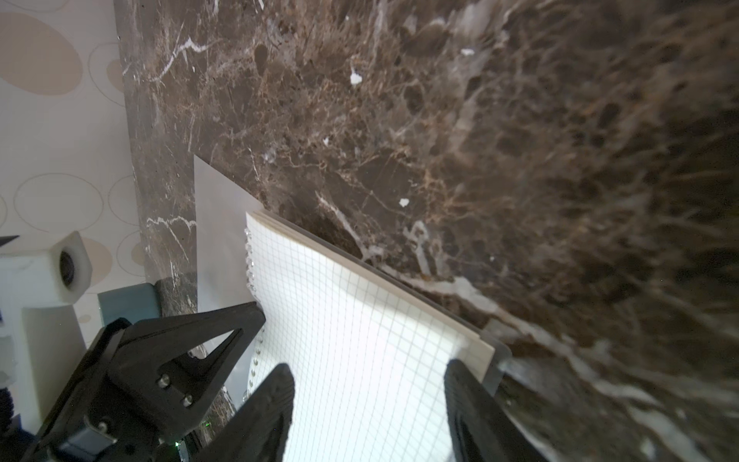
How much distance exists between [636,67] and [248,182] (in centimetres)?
20.1

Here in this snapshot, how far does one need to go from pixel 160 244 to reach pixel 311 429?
15.16 inches

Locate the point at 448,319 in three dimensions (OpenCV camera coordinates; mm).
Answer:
(31, 32, 99)

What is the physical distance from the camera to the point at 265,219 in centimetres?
17.4

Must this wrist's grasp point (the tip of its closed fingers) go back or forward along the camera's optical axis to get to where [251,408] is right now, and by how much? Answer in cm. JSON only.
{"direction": "back", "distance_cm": 2.4}

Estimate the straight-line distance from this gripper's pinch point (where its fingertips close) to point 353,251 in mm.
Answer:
54

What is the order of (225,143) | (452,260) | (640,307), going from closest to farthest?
(640,307) < (452,260) < (225,143)

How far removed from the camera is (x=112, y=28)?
0.468 meters

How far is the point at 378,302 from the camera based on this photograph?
0.117 meters

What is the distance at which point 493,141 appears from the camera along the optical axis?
8.3 centimetres

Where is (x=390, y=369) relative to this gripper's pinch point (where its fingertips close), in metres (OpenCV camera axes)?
(0.010, 0.010, 0.024)

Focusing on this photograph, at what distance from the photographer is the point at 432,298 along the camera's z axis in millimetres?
104

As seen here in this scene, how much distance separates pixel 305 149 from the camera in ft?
0.474

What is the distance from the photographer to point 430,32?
0.092m

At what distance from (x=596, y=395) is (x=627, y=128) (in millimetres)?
68

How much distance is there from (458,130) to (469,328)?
0.218 feet

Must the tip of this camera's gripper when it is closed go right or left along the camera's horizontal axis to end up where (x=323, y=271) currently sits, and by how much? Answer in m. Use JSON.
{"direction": "left", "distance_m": 0.024}

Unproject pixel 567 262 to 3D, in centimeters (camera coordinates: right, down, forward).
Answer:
(5.7, 0.9, 7.4)

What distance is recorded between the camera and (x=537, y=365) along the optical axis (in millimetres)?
82

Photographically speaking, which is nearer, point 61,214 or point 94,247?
point 61,214

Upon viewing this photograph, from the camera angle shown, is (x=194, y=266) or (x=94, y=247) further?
(x=94, y=247)

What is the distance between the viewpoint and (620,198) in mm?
66

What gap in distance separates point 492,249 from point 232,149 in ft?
0.654

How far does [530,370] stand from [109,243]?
0.735 m

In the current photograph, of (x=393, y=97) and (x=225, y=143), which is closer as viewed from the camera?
(x=393, y=97)

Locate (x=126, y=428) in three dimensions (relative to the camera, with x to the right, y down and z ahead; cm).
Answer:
(-13.1, 10.1, 14.1)

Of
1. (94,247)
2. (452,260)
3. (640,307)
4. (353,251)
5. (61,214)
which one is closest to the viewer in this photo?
(640,307)
